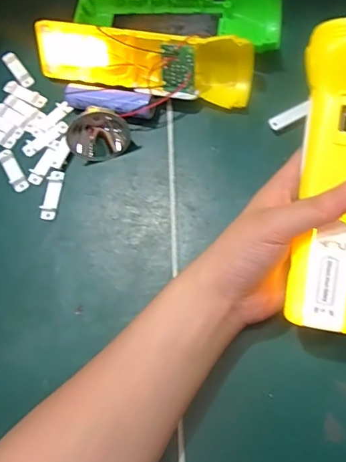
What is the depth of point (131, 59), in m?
0.32
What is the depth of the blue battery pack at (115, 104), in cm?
34.7
